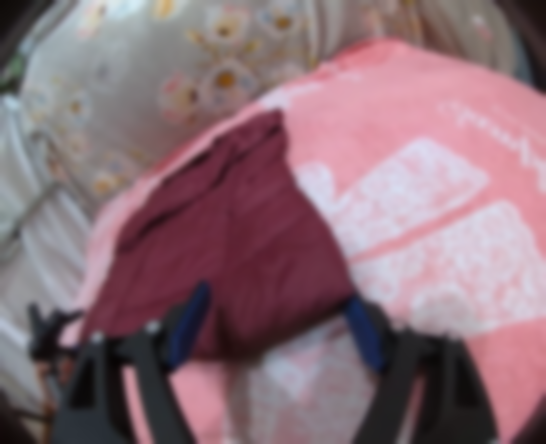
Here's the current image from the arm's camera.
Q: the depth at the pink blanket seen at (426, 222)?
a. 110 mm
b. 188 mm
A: a
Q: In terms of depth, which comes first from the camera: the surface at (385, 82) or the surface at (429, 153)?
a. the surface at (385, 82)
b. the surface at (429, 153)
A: b
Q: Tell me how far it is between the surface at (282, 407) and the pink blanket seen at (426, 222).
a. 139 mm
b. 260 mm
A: a
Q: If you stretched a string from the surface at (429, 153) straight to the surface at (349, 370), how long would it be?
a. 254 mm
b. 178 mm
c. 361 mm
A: b
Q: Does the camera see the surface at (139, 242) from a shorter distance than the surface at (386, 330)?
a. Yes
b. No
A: b
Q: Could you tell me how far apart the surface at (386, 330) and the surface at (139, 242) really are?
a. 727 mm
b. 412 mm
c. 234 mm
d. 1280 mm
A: b
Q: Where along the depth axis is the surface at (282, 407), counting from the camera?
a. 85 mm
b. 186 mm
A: a
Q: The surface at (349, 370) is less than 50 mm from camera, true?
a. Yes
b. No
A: b
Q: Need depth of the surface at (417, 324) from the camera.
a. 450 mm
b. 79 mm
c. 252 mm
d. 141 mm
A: b
